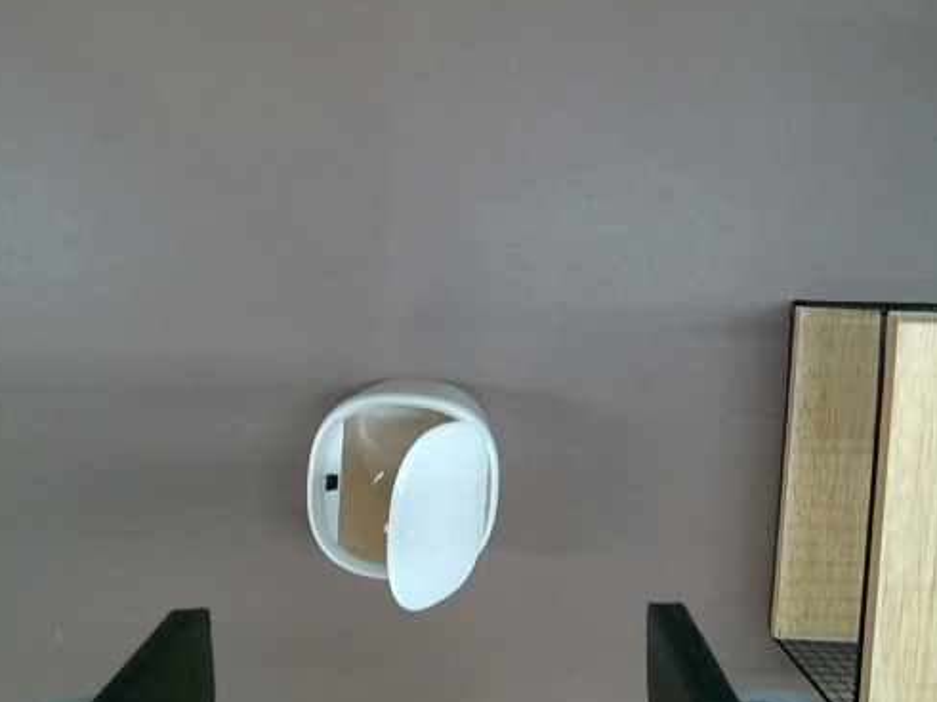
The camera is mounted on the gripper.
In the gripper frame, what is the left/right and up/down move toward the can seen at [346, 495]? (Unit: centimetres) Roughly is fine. 9 cm to the left and 9 cm down.
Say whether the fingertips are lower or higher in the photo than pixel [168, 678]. Higher.
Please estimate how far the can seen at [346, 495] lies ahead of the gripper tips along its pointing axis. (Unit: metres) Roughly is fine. 0.35 m.
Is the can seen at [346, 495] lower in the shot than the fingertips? No.
